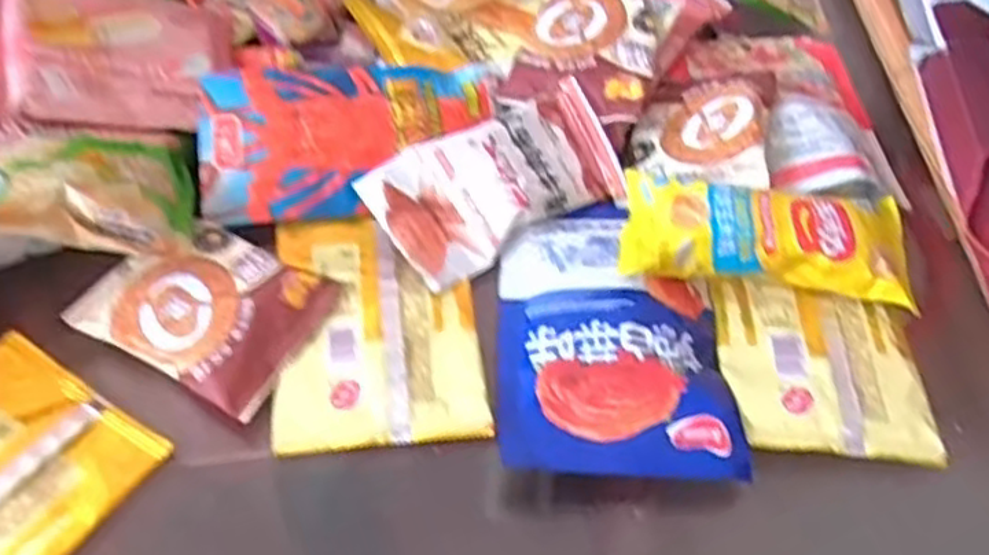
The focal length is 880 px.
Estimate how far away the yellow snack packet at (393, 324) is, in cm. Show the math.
Edge pixels: (370, 218), (370, 447)
Real span ≈ 11.9 cm
Span in pixels = 447 − 218 = 229 px
Distance from the camera = focal length × real span ÷ span in pixels = 880 × 11.9 ÷ 229 = 45.7 cm
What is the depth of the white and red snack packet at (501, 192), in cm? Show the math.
Edge pixels: (389, 238), (602, 128)
Real span ≈ 13.8 cm
Span in pixels = √((602 − 389)² + (238 − 128)²) = 240 px
Distance from the camera = focal length × real span ÷ span in pixels = 880 × 13.8 ÷ 240 = 50.6 cm
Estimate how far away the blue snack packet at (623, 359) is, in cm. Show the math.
Edge pixels: (612, 204), (612, 475)
Real span ≈ 14.2 cm
Span in pixels = 475 − 204 = 271 px
Distance from the camera = focal length × real span ÷ span in pixels = 880 × 14.2 ÷ 271 = 46.1 cm
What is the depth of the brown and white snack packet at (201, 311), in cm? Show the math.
Edge pixels: (62, 318), (340, 286)
Real span ≈ 14.3 cm
Span in pixels = √((340 − 62)² + (318 − 286)²) = 280 px
Distance from the camera = focal length × real span ÷ span in pixels = 880 × 14.3 ÷ 280 = 44.9 cm
